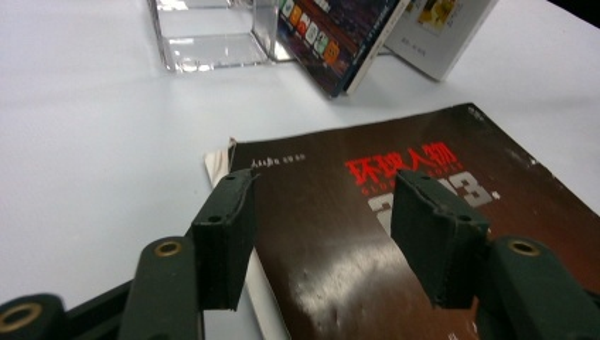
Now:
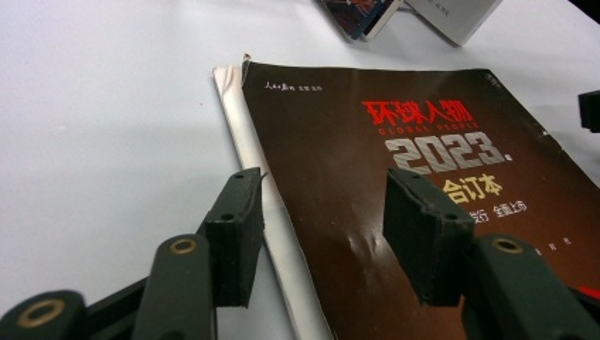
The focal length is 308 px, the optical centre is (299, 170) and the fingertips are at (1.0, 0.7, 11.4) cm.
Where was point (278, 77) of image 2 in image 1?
[262, 152]
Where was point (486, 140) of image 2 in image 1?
[471, 181]
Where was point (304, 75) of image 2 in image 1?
[288, 146]
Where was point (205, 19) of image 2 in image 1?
[195, 105]
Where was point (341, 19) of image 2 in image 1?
[320, 80]
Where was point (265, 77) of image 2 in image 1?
[250, 155]
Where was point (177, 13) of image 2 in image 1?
[171, 104]
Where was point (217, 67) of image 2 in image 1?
[207, 153]
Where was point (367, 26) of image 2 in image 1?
[346, 82]
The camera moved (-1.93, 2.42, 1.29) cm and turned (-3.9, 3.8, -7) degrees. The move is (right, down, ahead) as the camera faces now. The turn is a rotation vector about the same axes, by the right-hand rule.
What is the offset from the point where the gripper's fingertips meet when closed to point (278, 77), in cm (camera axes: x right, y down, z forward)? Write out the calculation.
Same point in image 1: (262, 152)
Lens distortion: small
Corrected for the turn = (262, 152) rotated by (3.9, -3.8, 7) degrees = (245, 125)
Parallax in y = 125 - 77 = 48 px
Pixels from centre = 125 - 170 = -45 px
Depth = (focal length * move down - pixels from centre * move ahead) / parallax = (308 * 2.42 - (-45) * 1.29) / 48 = (745.36 - (-58.05)) / 48 = 803.41 / 48 = 16.7 cm
Right of the camera = (x - centre x) * depth / focal length = (278 - 299) * 16.7 / 308 = -1.1 cm
Down from the camera = (y - centre y) * depth / focal length = (77 - 170) * 16.7 / 308 = -5.0 cm
From the fingertips = (right, down, depth) - fingertips = (-1.1, -5.0, 16.7) - (1.0, 0.7, 11.4) = (-2.1, -5.7, 5.3) cm
Between the fingers? no
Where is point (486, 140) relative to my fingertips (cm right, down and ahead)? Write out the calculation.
Same point in image 1: (471, 181)
Lens distortion: small
Corrected for the turn = (471, 181) rotated by (3.9, -3.8, 7) degrees = (444, 179)
Parallax in x = 444 - 486 = -42 px
Pixels from centre = 444 - 299 = 145 px
Depth = (focal length * move right - pixels from centre * move ahead) / parallax = (308 * (-1.93) - 145 * 1.29) / (-42) = (-594.44 - 187.05) / (-42) = -781.49 / (-42) = 18.6 cm
Right of the camera = (x - centre x) * depth / focal length = (486 - 299) * 18.6 / 308 = 11.3 cm
Down from the camera = (y - centre y) * depth / focal length = (140 - 170) * 18.6 / 308 = -1.8 cm
From the fingertips = (right, down, depth) - fingertips = (11.3, -1.8, 18.6) - (1.0, 0.7, 11.4) = (10.3, -2.5, 7.2) cm
Between the fingers? no
